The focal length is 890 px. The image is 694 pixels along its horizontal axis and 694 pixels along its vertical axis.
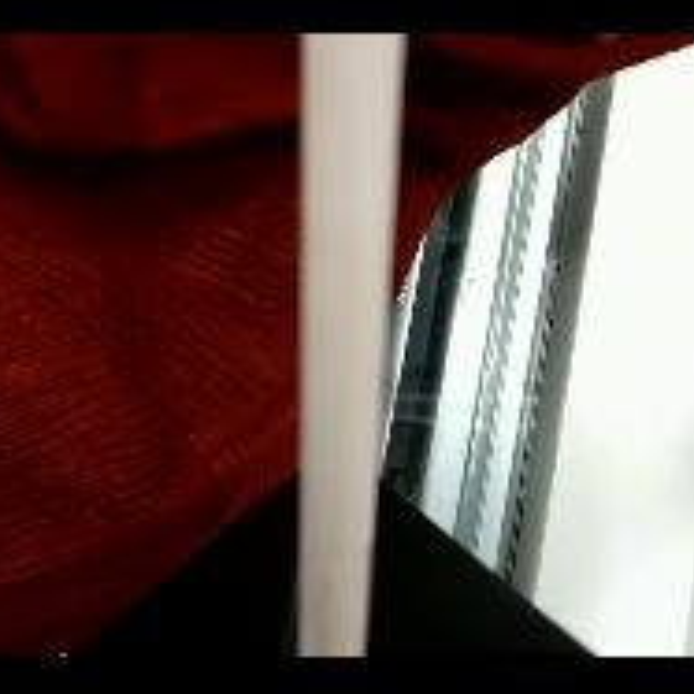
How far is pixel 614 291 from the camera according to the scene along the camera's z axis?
1.044 ft

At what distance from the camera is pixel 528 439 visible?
12.08 inches

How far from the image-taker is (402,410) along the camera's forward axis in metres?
0.297

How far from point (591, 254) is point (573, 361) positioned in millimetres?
39

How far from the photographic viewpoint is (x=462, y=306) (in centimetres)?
30.6

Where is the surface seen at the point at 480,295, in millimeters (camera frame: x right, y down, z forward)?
(46, -18, 308)

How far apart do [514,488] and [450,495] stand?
0.074 feet

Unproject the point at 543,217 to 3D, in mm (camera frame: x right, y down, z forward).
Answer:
(69, -45, 315)

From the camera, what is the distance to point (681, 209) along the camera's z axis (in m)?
0.327

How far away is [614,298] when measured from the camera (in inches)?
12.52

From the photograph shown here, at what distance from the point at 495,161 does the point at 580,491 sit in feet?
0.387

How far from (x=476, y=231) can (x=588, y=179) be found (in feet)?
0.151

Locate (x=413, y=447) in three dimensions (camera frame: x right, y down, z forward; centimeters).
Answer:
(2.2, 3.3, 29.7)

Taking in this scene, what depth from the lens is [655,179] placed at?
32.5cm

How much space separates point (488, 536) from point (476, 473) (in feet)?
0.071

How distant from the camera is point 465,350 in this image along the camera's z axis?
0.305 m

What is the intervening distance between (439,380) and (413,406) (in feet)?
0.042

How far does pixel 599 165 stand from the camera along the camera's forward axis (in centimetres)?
32.0
